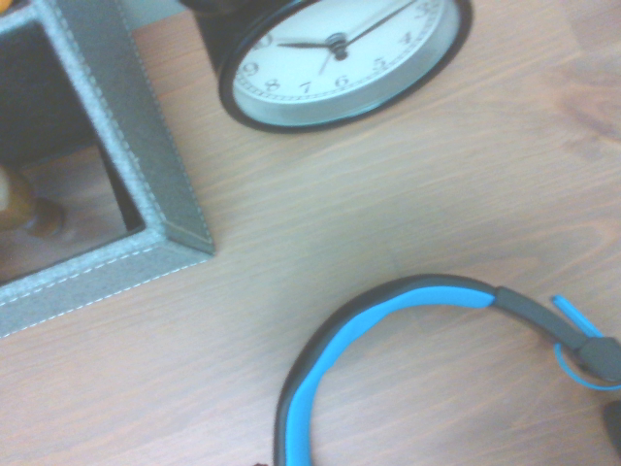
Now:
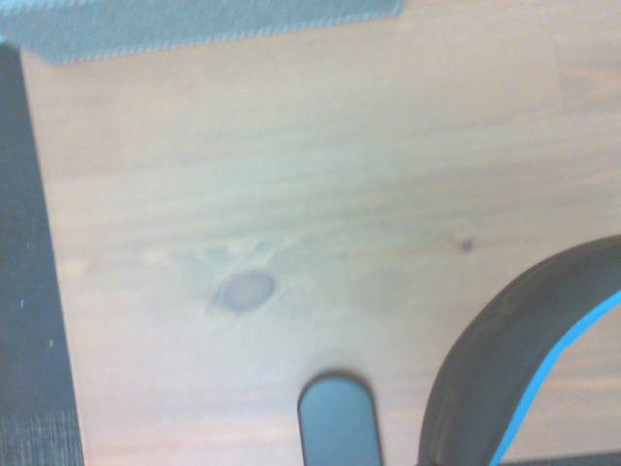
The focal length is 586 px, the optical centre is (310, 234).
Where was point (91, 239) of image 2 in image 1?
out of view
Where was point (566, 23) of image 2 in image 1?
[396, 242]
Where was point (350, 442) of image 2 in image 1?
out of view
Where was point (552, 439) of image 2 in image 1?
out of view
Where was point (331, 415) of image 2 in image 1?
out of view
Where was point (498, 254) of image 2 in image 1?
out of view
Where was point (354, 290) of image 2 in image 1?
out of view
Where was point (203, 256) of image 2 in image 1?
out of view
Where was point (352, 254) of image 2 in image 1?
out of view
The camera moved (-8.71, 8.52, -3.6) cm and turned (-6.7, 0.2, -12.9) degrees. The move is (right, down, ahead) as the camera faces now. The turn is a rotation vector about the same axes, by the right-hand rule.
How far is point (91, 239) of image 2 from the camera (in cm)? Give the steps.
Same point in image 1: out of view, so can't triangulate
Depth by eye ≈ 29.8 cm
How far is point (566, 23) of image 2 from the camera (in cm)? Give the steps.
Same point in image 1: (396, 242)
Lens distortion: small
Without the rotation = (396, 242) rotated by (6.7, -0.2, 12.9) degrees = (398, 193)
Disparity in y = 193 − 23 = 170 px
Pixels from centre = 193 − 234 = -41 px
Depth = (focal length × move down − pixels from centre × move ahead) ÷ disparity = (586 × 8.52 − (-41) × (-3.6)) ÷ 170 = (4992.72 − 147.6) ÷ 170 = 4845.12 ÷ 170 = 28.5 cm
